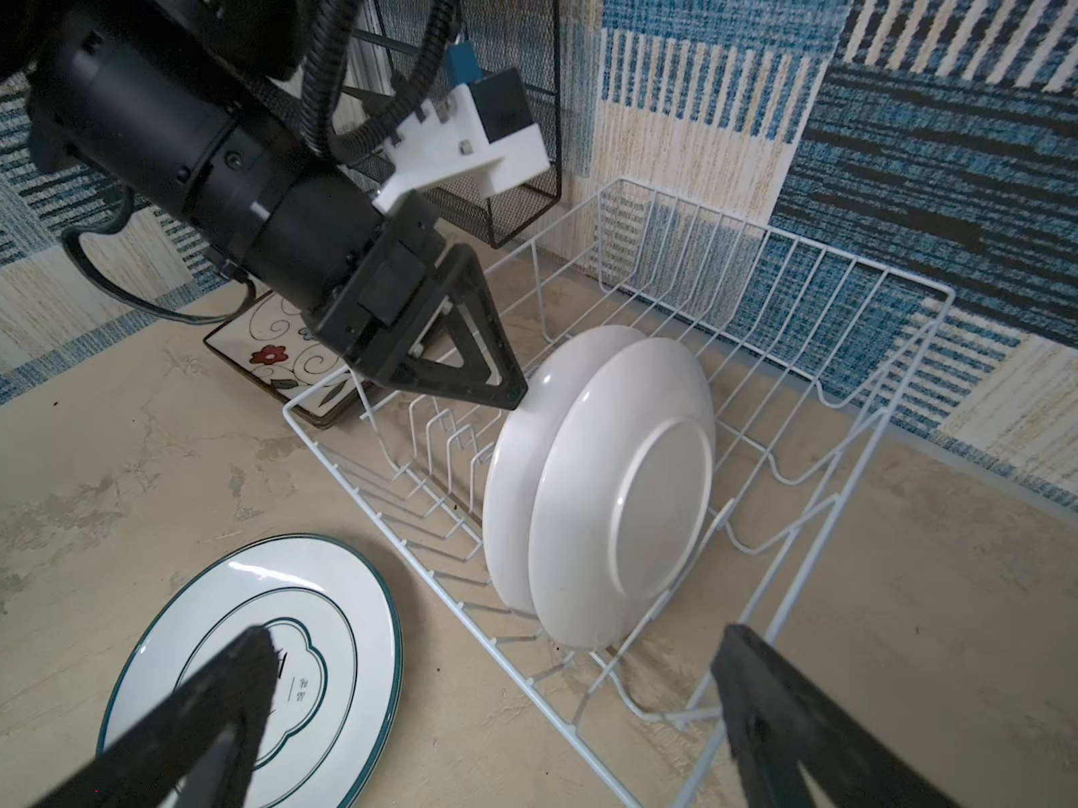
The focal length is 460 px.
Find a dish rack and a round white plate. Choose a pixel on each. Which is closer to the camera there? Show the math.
Dish rack: at (807, 326), depth ≈ 47.0 cm
Round white plate: at (622, 492), depth ≈ 25.0 cm
Depths: 25.0 < 47.0
Answer: round white plate
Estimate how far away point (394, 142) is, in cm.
19.6
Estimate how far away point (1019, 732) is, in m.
0.288
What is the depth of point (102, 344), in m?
0.655
